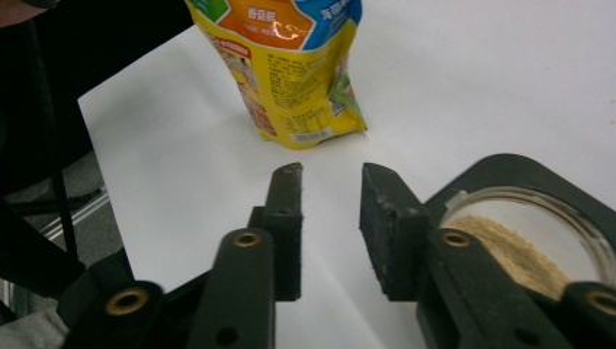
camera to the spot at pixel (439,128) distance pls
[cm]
The camera is 24.5 cm from the spot at pixel (439,128).
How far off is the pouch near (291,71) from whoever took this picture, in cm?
The camera is 19.1 cm from the pouch near (291,71).
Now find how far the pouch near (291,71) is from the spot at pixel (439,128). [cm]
I'd say 12.7 cm.
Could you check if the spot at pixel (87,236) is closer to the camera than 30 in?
No
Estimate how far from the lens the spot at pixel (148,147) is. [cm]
About 32.0 cm from the camera.
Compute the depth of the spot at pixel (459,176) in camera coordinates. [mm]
It's about 134 mm away.
